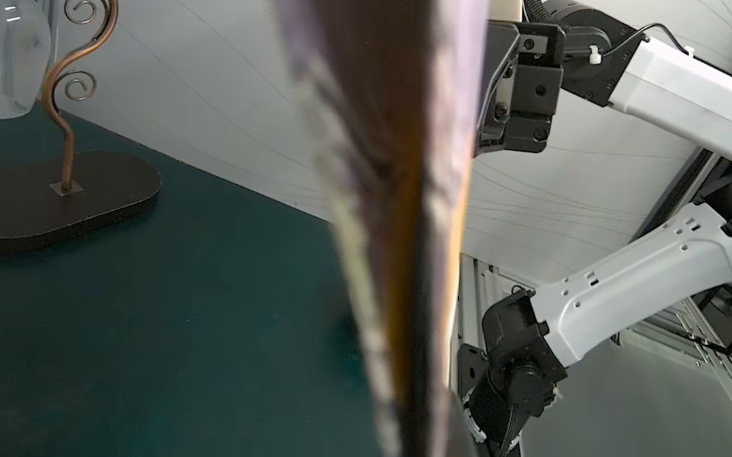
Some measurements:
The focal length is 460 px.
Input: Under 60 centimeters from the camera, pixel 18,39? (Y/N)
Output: Y
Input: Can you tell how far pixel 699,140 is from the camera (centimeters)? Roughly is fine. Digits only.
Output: 34
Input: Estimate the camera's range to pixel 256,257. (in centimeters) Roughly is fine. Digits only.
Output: 63
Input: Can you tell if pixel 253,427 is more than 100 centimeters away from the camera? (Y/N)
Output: N
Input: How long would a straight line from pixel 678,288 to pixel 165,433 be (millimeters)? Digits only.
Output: 468
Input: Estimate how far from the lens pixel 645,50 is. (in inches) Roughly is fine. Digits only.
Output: 12
